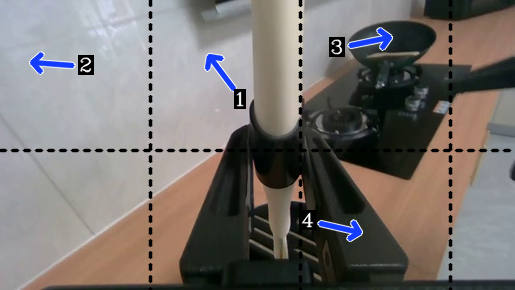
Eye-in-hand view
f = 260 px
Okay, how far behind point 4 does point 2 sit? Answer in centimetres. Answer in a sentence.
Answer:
Subtracting the depth of point 4 from that of point 2 gives 38.7 cm.
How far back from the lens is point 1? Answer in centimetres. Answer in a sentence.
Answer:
Along the camera's viewing axis, point 1 is 71.4 cm out.
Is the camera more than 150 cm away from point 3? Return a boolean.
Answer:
false
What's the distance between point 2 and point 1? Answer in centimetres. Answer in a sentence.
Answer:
The distance separating point 2 and point 1 is roughly 38.1 cm.
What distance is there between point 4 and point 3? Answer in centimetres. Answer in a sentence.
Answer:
The actual distance between point 4 and point 3 is close to 118.2 cm.
